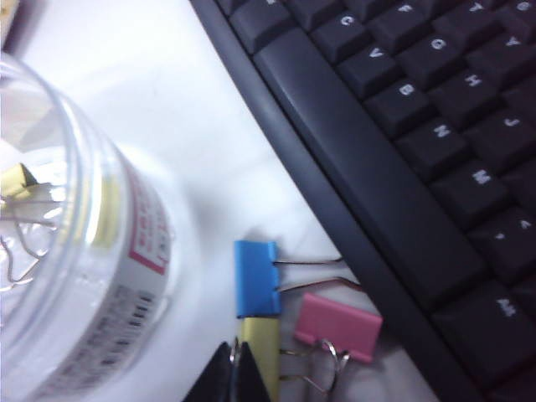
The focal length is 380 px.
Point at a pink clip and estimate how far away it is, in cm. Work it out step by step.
Location: (353, 328)
Opposite edges: (300, 315), (376, 340)
Size in the image = √((376 - 300)² + (340 - 315)²) = 80 px
True size ≈ 2.5 cm
Depth = focal length × true size / size in the image = 380 × 2.5 / 80 = 11.9 cm
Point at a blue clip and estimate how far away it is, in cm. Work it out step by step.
Location: (257, 274)
Opposite edges: (256, 242), (259, 315)
Size in the image = √((259 - 256)² + (315 - 242)²) = 73 px
True size ≈ 2.5 cm
Depth = focal length × true size / size in the image = 380 × 2.5 / 73 = 13.0 cm
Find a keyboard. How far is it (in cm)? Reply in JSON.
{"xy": [394, 106], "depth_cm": 13.2}
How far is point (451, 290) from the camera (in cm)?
11.1
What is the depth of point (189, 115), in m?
0.17
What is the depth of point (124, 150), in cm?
16.3
